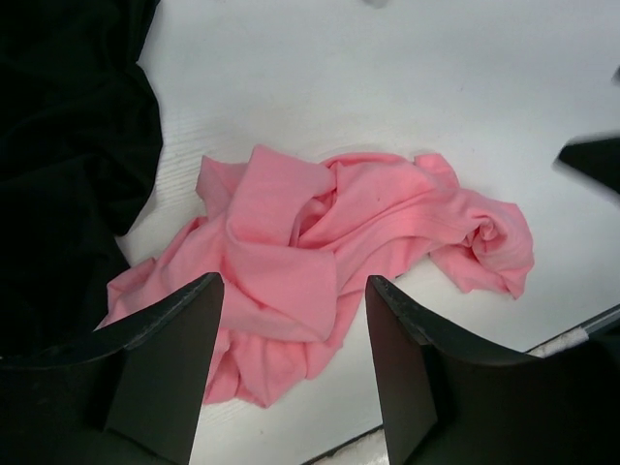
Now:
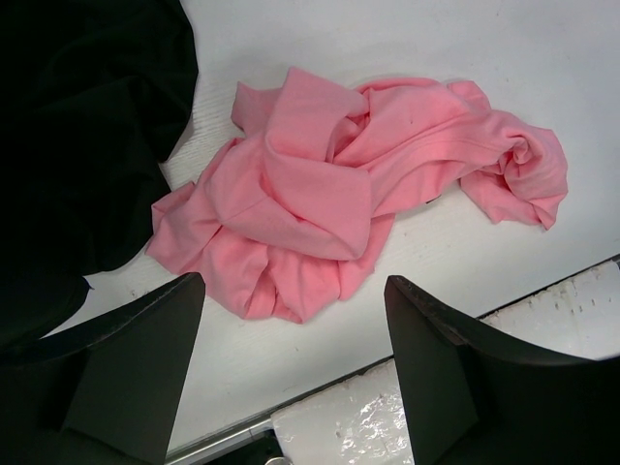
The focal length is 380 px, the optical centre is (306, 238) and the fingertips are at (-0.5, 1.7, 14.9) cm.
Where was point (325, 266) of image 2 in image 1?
[291, 346]
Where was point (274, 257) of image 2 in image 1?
[237, 338]
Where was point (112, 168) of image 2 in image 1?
[65, 247]
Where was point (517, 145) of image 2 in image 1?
[483, 224]
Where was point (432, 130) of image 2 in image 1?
[399, 206]
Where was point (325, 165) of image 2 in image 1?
[289, 250]
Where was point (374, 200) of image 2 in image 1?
[340, 280]
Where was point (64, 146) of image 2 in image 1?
[12, 225]
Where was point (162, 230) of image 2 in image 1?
[117, 311]
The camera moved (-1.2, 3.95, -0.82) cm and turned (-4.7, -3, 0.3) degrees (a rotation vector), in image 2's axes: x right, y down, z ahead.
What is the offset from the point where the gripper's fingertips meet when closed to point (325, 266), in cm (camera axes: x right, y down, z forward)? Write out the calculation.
Match in image 1: (291, 346)
Lens distortion: small
Corrected for the turn = (291, 346) rotated by (4.7, 3, -0.3) degrees = (311, 313)
Parallax in y = 313 - 266 = 47 px
Pixels from centre = 313 - 238 = 75 px
Depth = (focal length × move down - pixels from centre × move ahead) / parallax = (380 × 3.95 - 75 × (-0.82)) / 47 = (1501 - (-61.5)) / 47 = 1562.5 / 47 = 33.2 cm
Right of the camera = (x - centre x) × depth / focal length = (325 - 306) × 33.2 / 380 = 1.7 cm
Down from the camera = (y - centre y) × depth / focal length = (266 - 238) × 33.2 / 380 = 2.4 cm
From the fingertips = (right, down, depth) - fingertips = (1.7, 2.4, 33.2) - (-0.5, 1.7, 14.9) = (2.2, 0.7, 18.3) cm
Is that point where the fingertips would close? no
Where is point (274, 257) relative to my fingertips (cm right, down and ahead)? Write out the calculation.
Match in image 1: (237, 338)
Lens distortion: small
Corrected for the turn = (237, 338) rotated by (4.7, 3, -0.3) degrees = (259, 305)
Parallax in y = 305 - 257 = 48 px
Pixels from centre = 305 - 238 = 67 px
Depth = (focal length × move down - pixels from centre × move ahead) / parallax = (380 × 3.95 - 67 × (-0.82)) / 48 = (1501 - (-54.94)) / 48 = 1555.94 / 48 = 32.4 cm
Right of the camera = (x - centre x) × depth / focal length = (274 - 306) × 32.4 / 380 = -2.7 cm
Down from the camera = (y - centre y) × depth / focal length = (257 - 238) × 32.4 / 380 = 1.6 cm
From the fingertips = (right, down, depth) - fingertips = (-2.7, 1.6, 32.4) - (-0.5, 1.7, 14.9) = (-2.2, -0.1, 17.5) cm
Is that point where the fingertips would close? no
